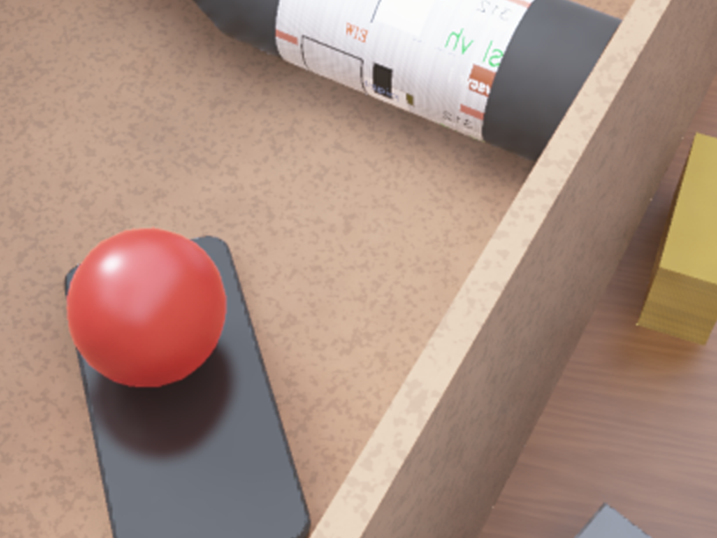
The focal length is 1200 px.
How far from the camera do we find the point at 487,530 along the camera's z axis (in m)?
0.475

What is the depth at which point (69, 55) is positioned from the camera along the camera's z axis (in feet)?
2.032

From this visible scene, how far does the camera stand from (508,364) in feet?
1.112

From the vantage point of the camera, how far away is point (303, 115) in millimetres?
598

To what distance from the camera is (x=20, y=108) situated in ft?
1.958

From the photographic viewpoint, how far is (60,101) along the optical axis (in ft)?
1.969

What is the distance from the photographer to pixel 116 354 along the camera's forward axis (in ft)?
1.494

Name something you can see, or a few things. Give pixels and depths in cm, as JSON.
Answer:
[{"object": "block", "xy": [702, 239], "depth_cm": 50.6}]
